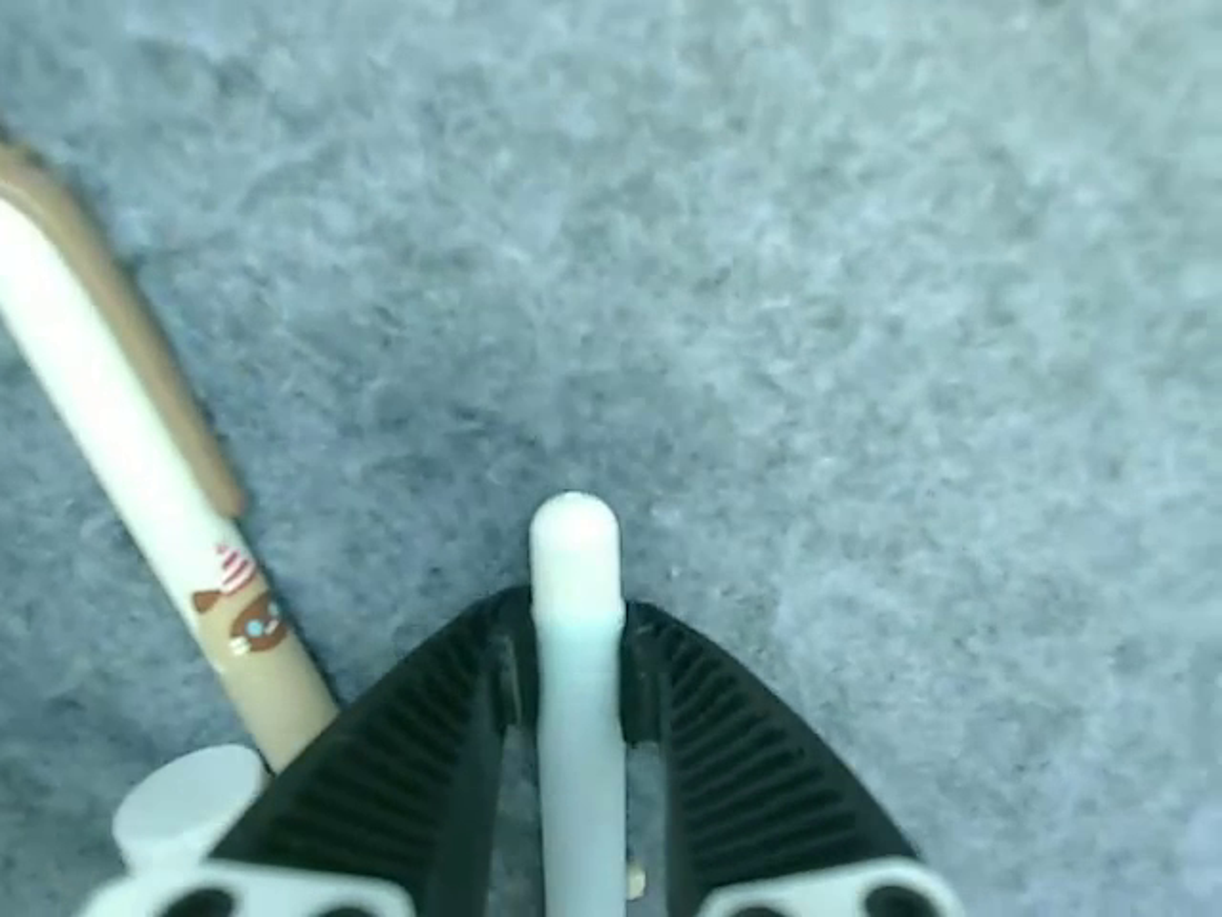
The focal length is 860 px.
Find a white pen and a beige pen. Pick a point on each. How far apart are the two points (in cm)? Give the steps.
White pen: at (573, 572), depth ≈ 10.7 cm
Beige pen: at (144, 419), depth ≈ 10.0 cm
Difference across the image ≈ 5.3 cm
Depth difference = 10.7 - 10.0 = 0.7 cm
Straight-line distance = √(difference across the image² + depth difference²) = √(5.3² + 0.7²) = 5.3 cm
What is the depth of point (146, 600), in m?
0.118
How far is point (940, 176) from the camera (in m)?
0.095
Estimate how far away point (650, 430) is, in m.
0.106
